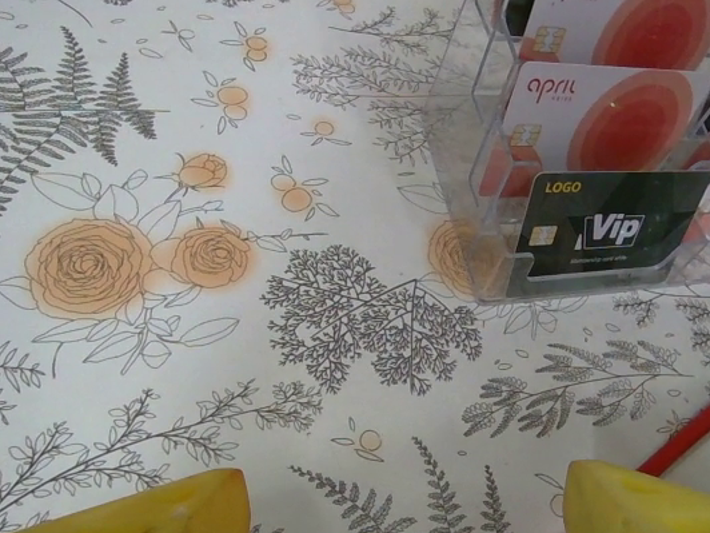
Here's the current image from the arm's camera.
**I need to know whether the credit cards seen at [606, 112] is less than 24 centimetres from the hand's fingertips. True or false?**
True.

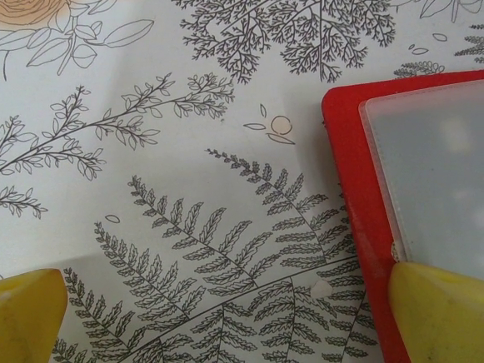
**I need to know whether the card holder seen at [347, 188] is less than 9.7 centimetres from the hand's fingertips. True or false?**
True.

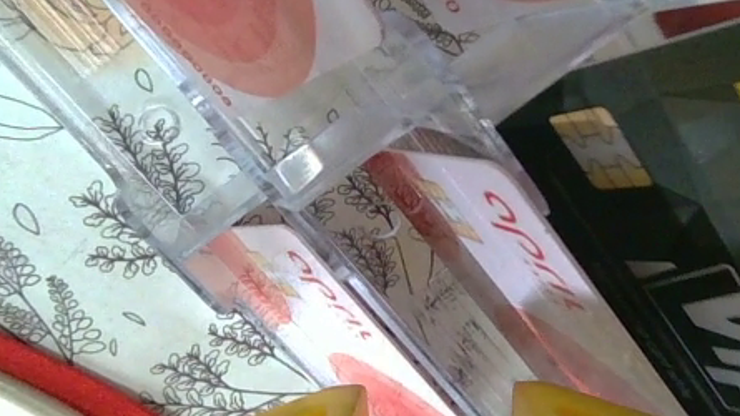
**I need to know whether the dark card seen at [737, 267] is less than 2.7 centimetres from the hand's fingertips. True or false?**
False.

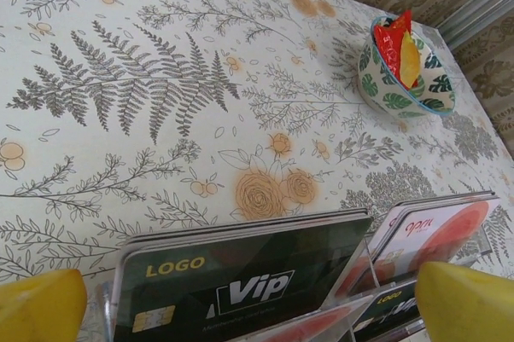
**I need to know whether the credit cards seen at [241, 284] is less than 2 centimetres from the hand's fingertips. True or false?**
True.

